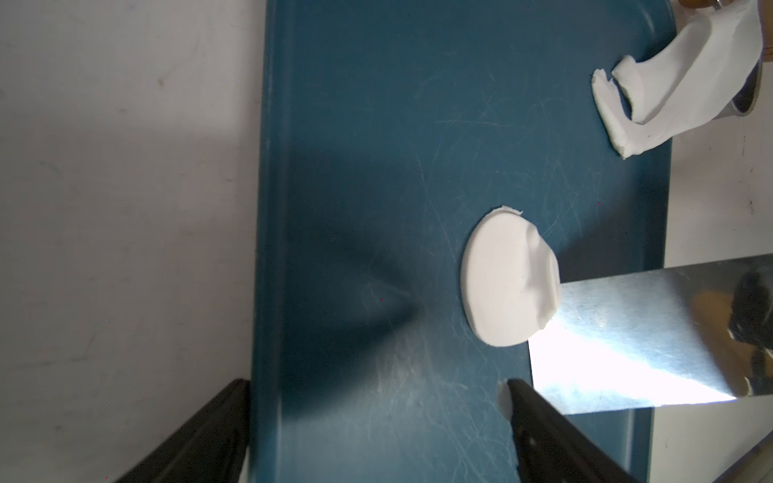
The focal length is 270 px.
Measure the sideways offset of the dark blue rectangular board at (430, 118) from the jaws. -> 2.2 cm to the right
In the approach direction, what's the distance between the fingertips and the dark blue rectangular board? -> Around 6.7 cm
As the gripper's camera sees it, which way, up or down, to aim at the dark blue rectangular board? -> Up
